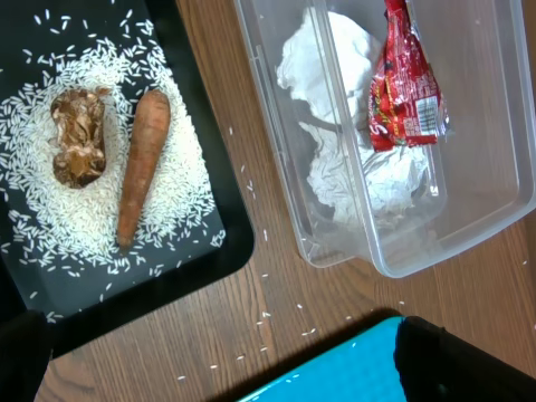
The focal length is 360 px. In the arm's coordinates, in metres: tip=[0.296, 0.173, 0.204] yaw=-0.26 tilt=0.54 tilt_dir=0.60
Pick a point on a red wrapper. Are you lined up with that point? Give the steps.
Red wrapper: at (405, 94)
Spot straight below the gripper: (128, 233)
Error right in the picture: about 0.244 m
Error up in the picture: about 0.121 m
Picture right, in the arm's axes = (cos(yaw), sin(yaw)) = (cos(-0.26), sin(-0.26)) = (0.966, -0.257)
Picture up, in the arm's axes = (-sin(yaw), cos(yaw)) = (0.257, 0.966)
Move = error right * picture right + error up * picture up = 0.244 * (0.966, -0.257) + 0.121 * (0.257, 0.966) = (0.267, 0.054) m
New position = tip + move = (0.296, 0.173) + (0.267, 0.054) = (0.563, 0.227) m
Length of the move = sqrt(0.267^2 + 0.054^2) = 0.272 m
Lined up (within 0.02 m)? 0.272 >= 0.02, so no
